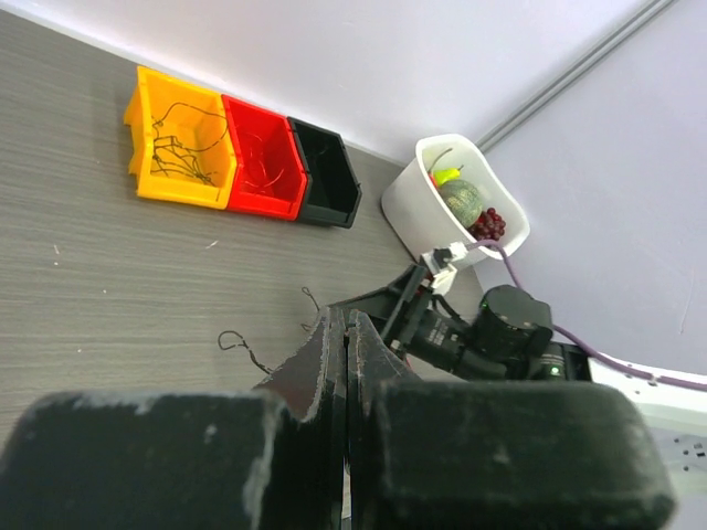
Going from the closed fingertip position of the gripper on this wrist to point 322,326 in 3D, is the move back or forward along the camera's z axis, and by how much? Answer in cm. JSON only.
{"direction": "back", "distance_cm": 2.5}

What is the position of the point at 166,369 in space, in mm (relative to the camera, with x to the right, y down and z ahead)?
(-209, 113, 479)

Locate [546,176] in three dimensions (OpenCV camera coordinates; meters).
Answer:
(0.449, -0.214, 1.010)

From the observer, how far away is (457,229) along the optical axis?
0.800 metres

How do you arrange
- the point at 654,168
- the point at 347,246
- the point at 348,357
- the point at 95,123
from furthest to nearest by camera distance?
the point at 654,168, the point at 347,246, the point at 95,123, the point at 348,357

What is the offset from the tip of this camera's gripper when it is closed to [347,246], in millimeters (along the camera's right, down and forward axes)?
(-10, -56, 642)

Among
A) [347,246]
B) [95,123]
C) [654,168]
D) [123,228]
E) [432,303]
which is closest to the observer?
[432,303]

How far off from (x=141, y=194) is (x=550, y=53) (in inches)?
34.35

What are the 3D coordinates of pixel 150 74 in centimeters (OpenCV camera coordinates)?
(-27.5, -26.0, 57.9)

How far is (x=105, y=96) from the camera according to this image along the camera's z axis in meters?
0.613

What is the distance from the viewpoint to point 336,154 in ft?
2.645

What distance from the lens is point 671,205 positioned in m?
0.818

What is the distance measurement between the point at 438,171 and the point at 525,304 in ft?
2.220

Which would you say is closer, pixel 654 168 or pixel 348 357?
pixel 348 357

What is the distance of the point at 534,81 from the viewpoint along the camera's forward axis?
3.248ft

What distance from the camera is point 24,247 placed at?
0.449 m

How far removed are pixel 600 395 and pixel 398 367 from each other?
61 mm

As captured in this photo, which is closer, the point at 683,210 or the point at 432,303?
the point at 432,303

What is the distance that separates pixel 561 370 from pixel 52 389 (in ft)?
1.649

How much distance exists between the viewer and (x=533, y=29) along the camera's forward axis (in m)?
0.860

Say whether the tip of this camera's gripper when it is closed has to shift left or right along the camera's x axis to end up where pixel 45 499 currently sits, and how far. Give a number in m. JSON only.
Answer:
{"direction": "left", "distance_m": 0.017}

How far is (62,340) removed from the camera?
0.429 metres

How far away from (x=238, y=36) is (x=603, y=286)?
0.847 meters

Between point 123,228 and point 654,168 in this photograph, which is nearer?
point 123,228

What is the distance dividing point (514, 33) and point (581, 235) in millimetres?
442

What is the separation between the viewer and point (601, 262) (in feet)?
2.949

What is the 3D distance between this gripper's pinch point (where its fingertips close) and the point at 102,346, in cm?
40.2
